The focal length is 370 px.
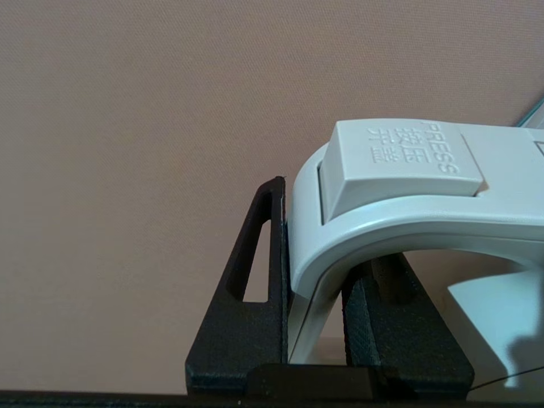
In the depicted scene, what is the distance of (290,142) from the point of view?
10.67 inches

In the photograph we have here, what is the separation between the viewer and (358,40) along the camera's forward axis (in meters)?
0.250

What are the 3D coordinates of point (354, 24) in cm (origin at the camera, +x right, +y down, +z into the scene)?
(5.5, -11.9, 24.5)

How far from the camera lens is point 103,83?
22.9 cm

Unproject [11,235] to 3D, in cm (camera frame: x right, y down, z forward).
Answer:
(-18.2, 2.2, 25.8)

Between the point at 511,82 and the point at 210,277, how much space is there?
286 millimetres

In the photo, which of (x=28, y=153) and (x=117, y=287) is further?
(x=117, y=287)

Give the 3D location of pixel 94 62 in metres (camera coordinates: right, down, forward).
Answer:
(-0.106, -0.085, 0.223)

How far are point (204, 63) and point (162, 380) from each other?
0.289 meters

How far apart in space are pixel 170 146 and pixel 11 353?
0.761 ft

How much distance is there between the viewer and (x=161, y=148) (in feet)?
0.832

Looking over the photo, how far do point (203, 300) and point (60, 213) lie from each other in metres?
0.131

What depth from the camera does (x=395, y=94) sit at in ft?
0.898

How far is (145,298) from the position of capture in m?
0.305

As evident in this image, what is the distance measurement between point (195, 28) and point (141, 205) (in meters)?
0.126

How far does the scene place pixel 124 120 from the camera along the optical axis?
0.241 m

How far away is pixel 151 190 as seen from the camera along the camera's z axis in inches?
10.44

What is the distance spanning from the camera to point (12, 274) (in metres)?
0.273

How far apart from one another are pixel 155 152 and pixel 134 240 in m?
0.072
